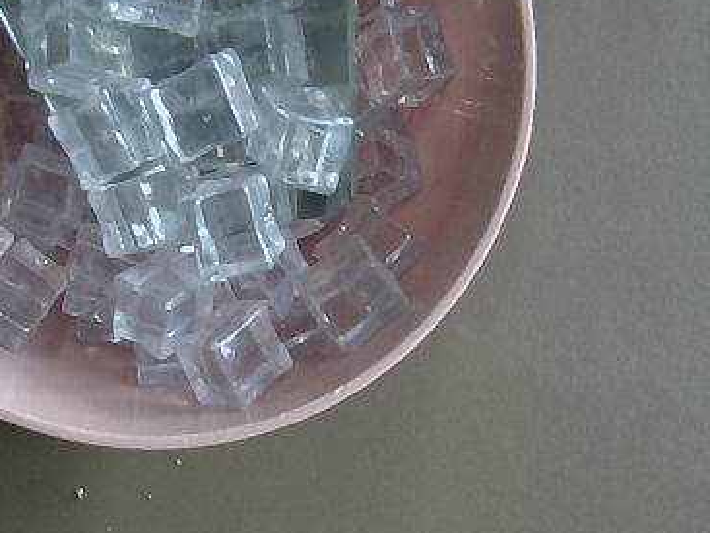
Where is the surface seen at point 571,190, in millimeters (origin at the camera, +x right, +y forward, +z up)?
(81, 349, 28)

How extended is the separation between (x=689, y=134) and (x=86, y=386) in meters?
0.243

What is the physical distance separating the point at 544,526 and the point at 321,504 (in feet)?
0.281

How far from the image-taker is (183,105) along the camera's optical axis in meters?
0.238

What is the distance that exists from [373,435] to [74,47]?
17.4cm

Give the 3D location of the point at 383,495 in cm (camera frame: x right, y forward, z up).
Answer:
(1.1, 33.2, -8.6)

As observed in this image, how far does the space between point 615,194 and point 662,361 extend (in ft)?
0.216

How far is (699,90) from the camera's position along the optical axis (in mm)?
359

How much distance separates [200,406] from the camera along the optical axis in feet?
0.838

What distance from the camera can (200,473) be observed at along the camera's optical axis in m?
0.323

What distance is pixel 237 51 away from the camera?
24.5 cm

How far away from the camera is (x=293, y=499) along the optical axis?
0.327m

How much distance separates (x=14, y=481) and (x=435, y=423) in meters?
0.157

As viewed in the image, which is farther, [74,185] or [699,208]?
[699,208]

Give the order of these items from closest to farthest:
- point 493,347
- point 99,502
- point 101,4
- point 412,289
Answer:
point 101,4 < point 412,289 < point 99,502 < point 493,347

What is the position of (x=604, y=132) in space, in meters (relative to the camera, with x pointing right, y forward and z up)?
(0.093, 0.353, 0.050)

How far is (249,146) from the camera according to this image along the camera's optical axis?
24.2cm

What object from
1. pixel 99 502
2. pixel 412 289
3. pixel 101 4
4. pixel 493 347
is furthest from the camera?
pixel 493 347

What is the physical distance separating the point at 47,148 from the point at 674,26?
237 mm

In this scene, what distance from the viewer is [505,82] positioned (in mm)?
258

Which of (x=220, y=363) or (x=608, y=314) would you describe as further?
(x=608, y=314)

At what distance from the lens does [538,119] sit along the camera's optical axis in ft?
1.146

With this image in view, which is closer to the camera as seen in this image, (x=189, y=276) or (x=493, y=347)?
(x=189, y=276)
